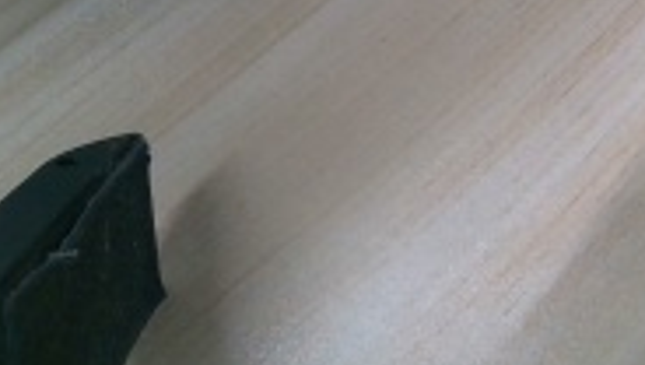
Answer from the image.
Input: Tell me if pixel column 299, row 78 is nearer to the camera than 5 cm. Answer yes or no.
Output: No.
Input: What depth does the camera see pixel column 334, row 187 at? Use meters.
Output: 0.112 m, roughly.
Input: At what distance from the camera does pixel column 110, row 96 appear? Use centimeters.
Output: Somewhere near 12.0 cm.
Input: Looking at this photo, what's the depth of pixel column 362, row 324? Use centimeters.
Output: 10.3 cm, roughly.
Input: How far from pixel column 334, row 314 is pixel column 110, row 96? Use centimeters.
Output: It's about 4.9 cm.
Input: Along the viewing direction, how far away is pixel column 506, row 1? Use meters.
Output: It's 0.124 m away.
